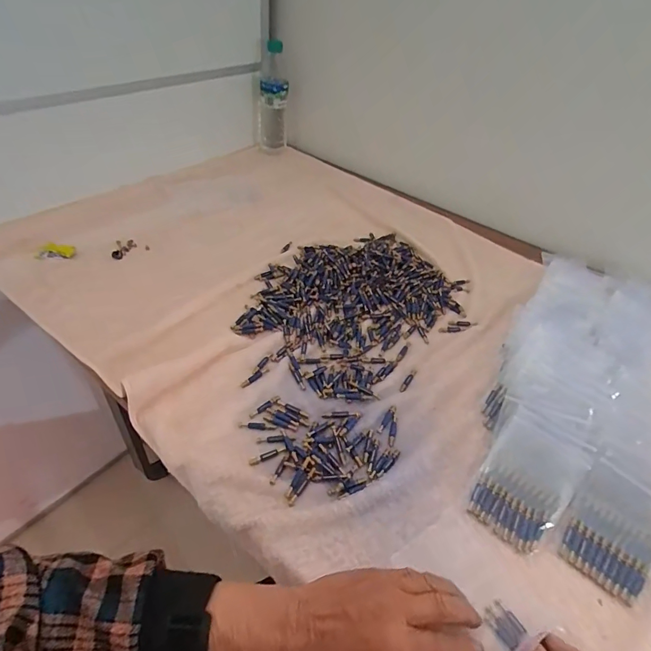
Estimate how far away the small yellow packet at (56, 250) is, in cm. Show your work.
Opposite edges: (38, 251), (76, 253)
Actual size ≈ 5.8 cm
Size in pixels = √((76 − 38)² + (253 − 251)²) = 38 px
Focal length ≈ 420 px
Depth = focal length × actual size / size in pixels = 420 × 5.8 / 38 = 64.1 cm
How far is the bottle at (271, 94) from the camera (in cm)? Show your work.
Opposite edges: (275, 38), (271, 150)
Actual size ≈ 25.0 cm
Size in pixels = √((275 − 271)² + (150 − 38)²) = 112 px
Depth = focal length × actual size / size in pixels = 420 × 25.0 / 112 = 93.8 cm
